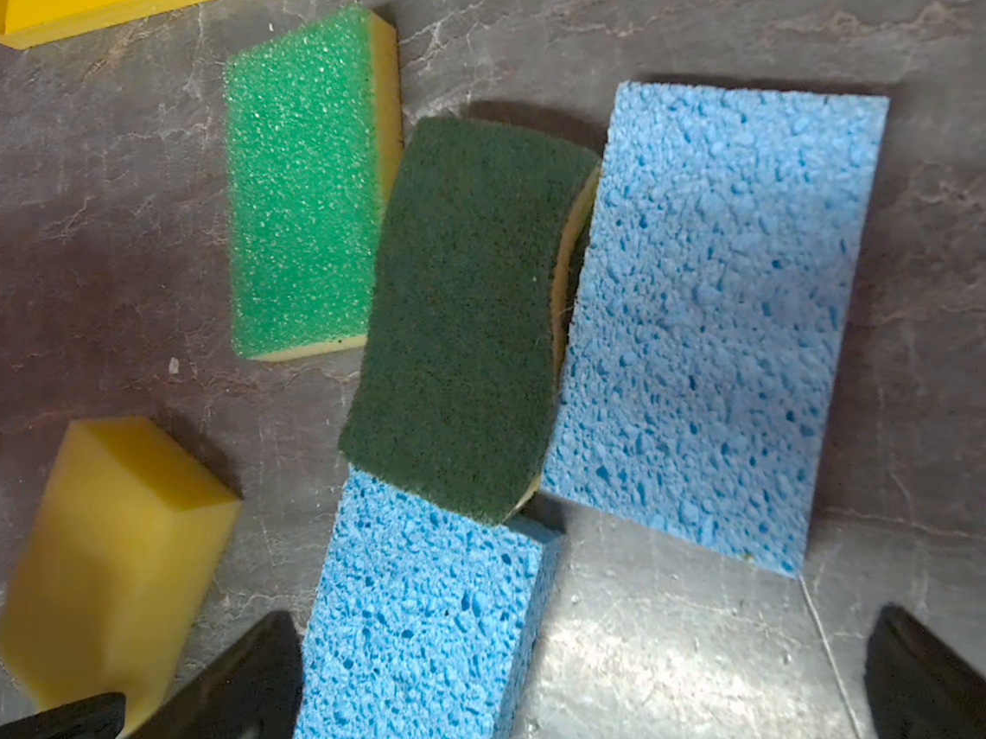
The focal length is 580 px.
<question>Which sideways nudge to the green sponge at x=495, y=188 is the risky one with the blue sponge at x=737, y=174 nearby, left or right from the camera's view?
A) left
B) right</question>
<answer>B</answer>
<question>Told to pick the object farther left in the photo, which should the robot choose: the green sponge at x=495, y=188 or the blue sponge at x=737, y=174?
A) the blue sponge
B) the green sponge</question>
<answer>B</answer>
